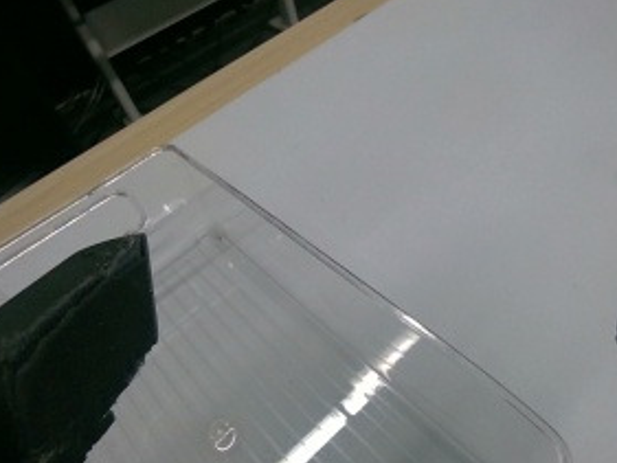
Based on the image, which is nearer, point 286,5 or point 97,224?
point 97,224

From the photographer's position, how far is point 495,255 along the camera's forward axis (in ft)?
0.916

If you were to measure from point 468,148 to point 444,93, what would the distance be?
73 mm

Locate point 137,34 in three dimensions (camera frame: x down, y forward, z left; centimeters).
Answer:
(-67.0, 163.8, 57.6)

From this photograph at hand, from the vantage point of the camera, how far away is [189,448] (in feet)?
0.810

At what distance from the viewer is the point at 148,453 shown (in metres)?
0.250

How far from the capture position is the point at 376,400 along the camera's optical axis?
0.240 meters

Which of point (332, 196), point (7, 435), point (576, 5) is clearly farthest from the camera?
point (576, 5)

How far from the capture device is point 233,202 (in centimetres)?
36.2

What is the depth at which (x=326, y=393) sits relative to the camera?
24.8cm

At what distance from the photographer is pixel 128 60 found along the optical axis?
1.933 metres

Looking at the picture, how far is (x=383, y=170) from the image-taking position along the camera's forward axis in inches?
13.69

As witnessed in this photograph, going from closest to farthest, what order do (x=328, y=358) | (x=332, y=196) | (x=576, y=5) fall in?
(x=328, y=358), (x=332, y=196), (x=576, y=5)

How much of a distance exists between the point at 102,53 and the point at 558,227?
1603 mm

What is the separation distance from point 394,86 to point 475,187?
0.141 meters

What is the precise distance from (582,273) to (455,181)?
10.3cm

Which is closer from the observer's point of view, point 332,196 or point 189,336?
point 189,336

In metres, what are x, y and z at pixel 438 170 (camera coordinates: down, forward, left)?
(-0.044, 0.335, -0.093)

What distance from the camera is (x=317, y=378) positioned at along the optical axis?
254mm

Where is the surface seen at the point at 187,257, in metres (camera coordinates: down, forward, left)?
(0.018, 0.333, 0.081)

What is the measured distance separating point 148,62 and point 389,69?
6.077 feet

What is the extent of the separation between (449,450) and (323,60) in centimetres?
36.9

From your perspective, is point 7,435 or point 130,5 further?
point 130,5
